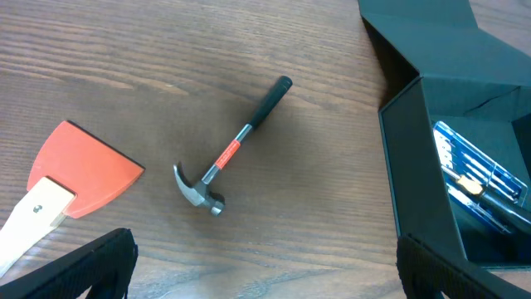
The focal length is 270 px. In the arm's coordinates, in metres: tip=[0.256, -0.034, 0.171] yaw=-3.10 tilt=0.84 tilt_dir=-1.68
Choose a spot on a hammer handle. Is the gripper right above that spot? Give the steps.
Hammer handle: pixel (277, 91)
Going straight down, the gripper lands at: (235, 250)
Gap right in the image ≈ 0.040 m
Gap up in the image ≈ 0.179 m
Image right, in the arm's axes = (cos(yaw), sin(yaw)) = (cos(-3.10), sin(-3.10)) = (-0.999, -0.042)
Image up, in the arm's axes = (-sin(yaw), cos(yaw)) = (0.042, -0.999)
Move = gap right × image right + gap up × image up = 0.040 × (-0.999, -0.042) + 0.179 × (0.042, -0.999) = (-0.032, -0.181) m
New position = tip + move = (0.256, -0.034) + (-0.032, -0.181) = (0.224, -0.215) m
Length of the move = √((-0.032)² + (-0.181)²) = 0.184 m
Lined up (within 0.02 m)? 0.184 ≥ 0.02, so no
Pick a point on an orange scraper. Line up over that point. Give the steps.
Orange scraper: pixel (81, 174)
Going straight down, the gripper lands at: (235, 250)
Gap right in the image ≈ -0.151 m
Gap up in the image ≈ 0.067 m
Image right, in the arm's axes = (cos(yaw), sin(yaw)) = (cos(-3.10), sin(-3.10)) = (-0.999, -0.042)
Image up, in the arm's axes = (-sin(yaw), cos(yaw)) = (0.042, -0.999)
Move = gap right × image right + gap up × image up = -0.151 × (-0.999, -0.042) + 0.067 × (0.042, -0.999) = (0.154, -0.061) m
New position = tip + move = (0.256, -0.034) + (0.154, -0.061) = (0.410, -0.095) m
Length of the move = √(0.154² + (-0.061)²) = 0.166 m
Lined up already (within 0.02 m)? 0.166 ≥ 0.02, so no
